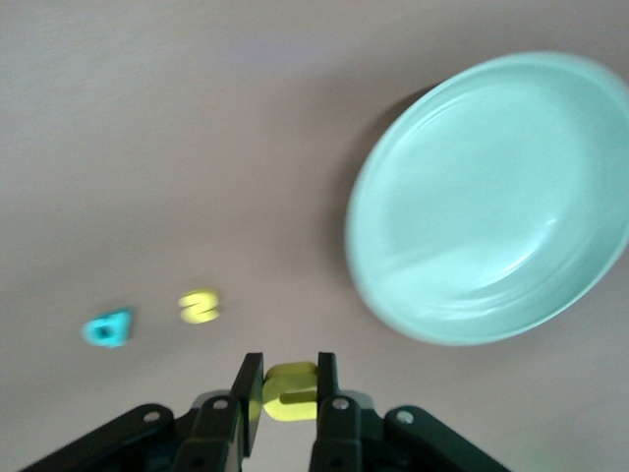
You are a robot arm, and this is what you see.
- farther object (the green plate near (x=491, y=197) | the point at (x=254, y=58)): green plate near (x=491, y=197)
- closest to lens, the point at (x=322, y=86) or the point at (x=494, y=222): point at (x=322, y=86)
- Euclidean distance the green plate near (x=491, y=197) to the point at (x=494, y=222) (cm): 2.0
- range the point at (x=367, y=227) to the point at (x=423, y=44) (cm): 11.5
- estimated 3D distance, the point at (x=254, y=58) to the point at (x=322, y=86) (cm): 4.3
